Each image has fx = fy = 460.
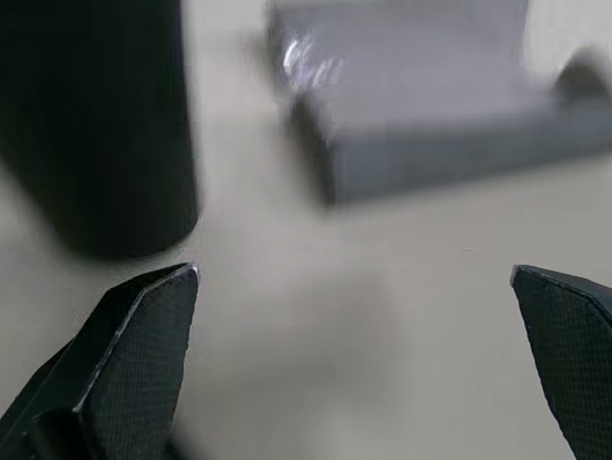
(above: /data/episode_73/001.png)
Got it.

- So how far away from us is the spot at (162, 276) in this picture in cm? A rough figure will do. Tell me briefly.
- 9 cm.
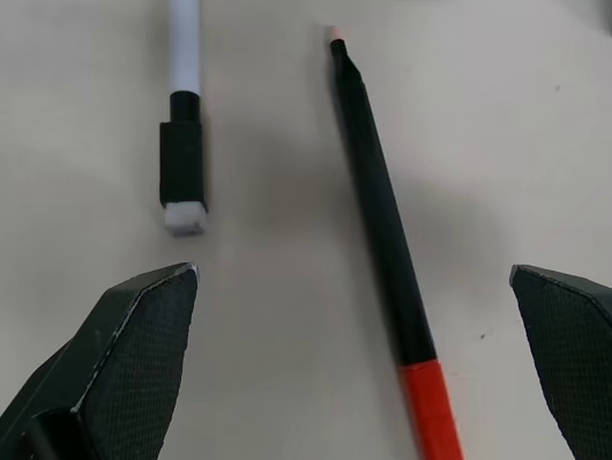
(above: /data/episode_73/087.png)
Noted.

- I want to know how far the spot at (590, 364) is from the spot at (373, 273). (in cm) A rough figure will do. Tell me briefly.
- roughly 7 cm
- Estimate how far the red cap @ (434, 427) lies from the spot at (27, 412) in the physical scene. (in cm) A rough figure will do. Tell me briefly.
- Approximately 10 cm.
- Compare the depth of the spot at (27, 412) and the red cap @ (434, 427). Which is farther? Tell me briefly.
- My answer is the red cap @ (434, 427).
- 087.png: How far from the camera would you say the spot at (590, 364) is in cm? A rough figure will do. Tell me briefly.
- The camera is 7 cm from the spot at (590, 364).
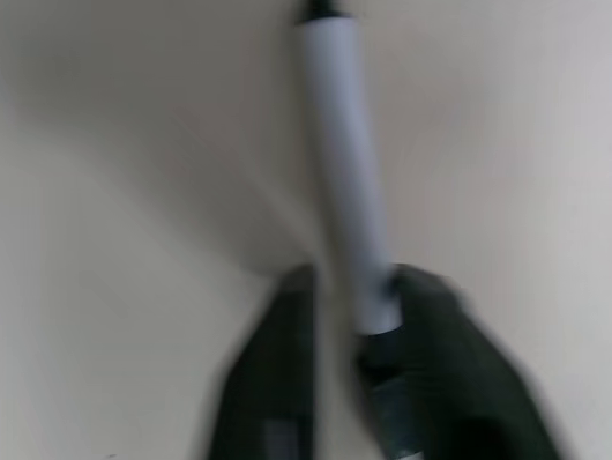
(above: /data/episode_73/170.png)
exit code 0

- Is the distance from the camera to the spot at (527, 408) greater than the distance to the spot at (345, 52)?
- no
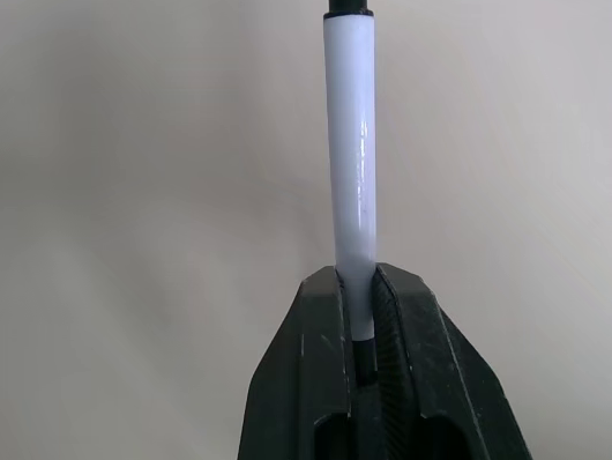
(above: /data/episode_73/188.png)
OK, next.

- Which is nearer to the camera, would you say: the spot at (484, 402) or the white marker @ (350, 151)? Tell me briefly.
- The spot at (484, 402), it seems.
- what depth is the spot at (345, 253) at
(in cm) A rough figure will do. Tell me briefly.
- About 9 cm.
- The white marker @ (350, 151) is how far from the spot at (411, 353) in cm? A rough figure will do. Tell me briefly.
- ~4 cm
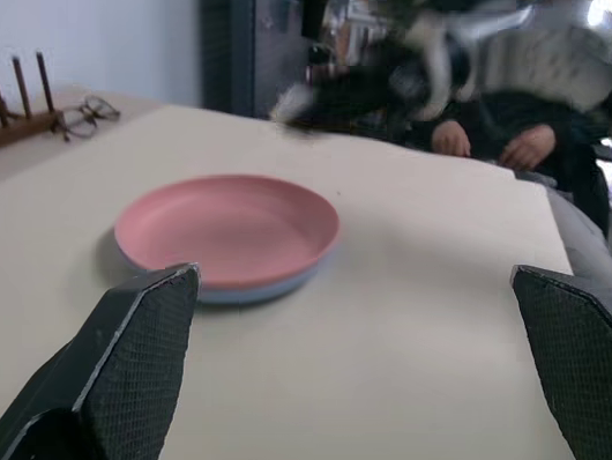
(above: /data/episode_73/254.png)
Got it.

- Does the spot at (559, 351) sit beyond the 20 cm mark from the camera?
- no
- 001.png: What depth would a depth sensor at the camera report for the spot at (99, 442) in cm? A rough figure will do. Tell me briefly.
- Around 6 cm.
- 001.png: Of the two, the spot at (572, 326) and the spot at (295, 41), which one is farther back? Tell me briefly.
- Farther: the spot at (295, 41)
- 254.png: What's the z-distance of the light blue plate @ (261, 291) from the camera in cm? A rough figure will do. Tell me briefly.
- 33 cm, roughly.
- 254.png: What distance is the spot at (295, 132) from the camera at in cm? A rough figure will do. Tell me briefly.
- Its depth is about 34 cm.
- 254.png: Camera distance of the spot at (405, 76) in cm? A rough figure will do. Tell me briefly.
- The depth is 31 cm.
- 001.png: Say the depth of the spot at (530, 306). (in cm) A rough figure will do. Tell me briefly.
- About 9 cm.
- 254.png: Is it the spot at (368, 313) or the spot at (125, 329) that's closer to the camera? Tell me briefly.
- The spot at (125, 329), it seems.
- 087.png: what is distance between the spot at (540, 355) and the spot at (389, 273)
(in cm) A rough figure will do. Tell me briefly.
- About 5 cm, straight-line.
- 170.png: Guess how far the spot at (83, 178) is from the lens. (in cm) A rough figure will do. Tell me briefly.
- That's 10 cm.
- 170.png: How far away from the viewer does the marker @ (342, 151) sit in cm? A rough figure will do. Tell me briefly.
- Somewhere near 9 cm.
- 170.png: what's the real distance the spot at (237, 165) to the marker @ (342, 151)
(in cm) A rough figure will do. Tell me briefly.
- They're about 2 cm apart.
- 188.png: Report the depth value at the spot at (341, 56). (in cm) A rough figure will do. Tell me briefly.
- The spot at (341, 56) sits about 8 cm away.
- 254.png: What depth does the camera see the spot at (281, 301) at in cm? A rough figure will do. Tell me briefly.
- 35 cm.
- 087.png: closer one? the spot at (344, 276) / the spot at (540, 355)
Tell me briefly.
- That's the spot at (540, 355).
